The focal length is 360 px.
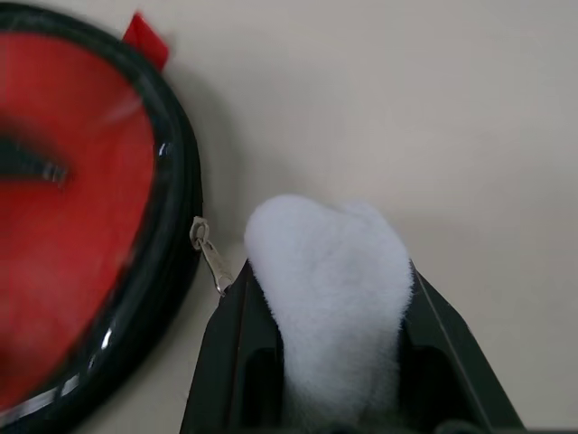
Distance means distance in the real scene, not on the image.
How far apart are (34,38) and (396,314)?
18.3 cm

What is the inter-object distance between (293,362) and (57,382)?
9.1cm

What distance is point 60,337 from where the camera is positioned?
0.114 metres

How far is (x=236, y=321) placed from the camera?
0.213ft

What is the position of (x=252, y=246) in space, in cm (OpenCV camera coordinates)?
(-0.7, 0.6, 7.2)

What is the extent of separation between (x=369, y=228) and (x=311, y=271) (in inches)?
0.58

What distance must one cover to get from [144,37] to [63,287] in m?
0.121

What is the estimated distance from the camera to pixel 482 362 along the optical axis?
59mm

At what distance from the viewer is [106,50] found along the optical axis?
15.0 cm

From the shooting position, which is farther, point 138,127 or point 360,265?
point 138,127

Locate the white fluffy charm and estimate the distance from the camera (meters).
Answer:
(330, 289), 0.063 meters

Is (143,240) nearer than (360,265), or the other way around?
(360,265)

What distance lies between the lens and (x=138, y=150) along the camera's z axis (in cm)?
13.2

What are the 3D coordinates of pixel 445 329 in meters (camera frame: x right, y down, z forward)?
(0.028, 0.020, 0.062)

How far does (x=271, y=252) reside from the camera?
68 mm

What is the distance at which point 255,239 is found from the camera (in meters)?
0.071

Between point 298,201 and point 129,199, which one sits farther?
point 129,199

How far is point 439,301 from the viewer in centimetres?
6.8
